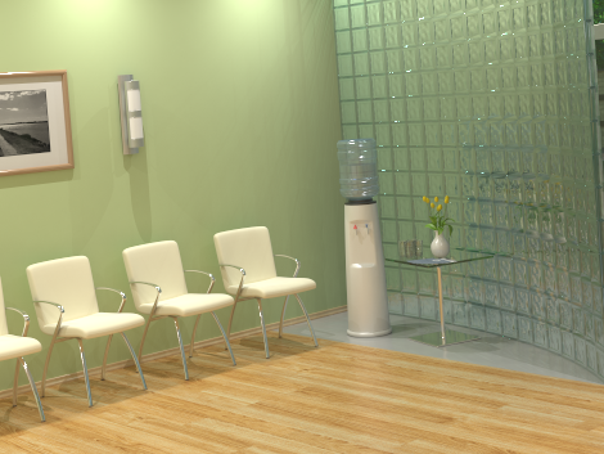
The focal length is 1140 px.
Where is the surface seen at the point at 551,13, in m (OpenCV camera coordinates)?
(1.62, -1.38, 7.33)

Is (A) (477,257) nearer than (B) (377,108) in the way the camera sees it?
Yes

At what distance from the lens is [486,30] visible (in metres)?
8.20

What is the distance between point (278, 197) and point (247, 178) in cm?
36

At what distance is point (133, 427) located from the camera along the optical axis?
6828mm

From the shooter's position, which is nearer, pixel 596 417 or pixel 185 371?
pixel 596 417

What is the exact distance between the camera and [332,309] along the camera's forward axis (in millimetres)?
9777

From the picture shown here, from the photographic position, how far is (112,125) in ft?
27.0

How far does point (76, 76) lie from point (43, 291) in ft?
5.05

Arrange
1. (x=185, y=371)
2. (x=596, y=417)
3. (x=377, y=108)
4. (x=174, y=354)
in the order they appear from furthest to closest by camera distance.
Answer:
(x=377, y=108), (x=174, y=354), (x=185, y=371), (x=596, y=417)

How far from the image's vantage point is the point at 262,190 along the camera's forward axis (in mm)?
9209

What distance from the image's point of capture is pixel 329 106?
9.68 m

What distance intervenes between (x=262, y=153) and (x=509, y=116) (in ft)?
6.97

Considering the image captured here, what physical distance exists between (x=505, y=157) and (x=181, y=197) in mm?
2440

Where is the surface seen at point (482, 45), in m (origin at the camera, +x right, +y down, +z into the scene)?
(1.32, -1.32, 8.26)

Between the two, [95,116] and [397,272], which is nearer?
[95,116]

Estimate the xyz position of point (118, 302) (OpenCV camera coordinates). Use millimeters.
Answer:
(-1331, 546, 8330)

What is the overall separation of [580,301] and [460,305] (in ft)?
5.33

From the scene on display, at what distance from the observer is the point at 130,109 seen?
26.8ft

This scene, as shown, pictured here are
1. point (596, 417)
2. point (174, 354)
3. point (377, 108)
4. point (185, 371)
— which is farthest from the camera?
point (377, 108)

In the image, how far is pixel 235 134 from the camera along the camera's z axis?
900cm

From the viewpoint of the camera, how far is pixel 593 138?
6.84m

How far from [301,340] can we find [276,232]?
97 cm
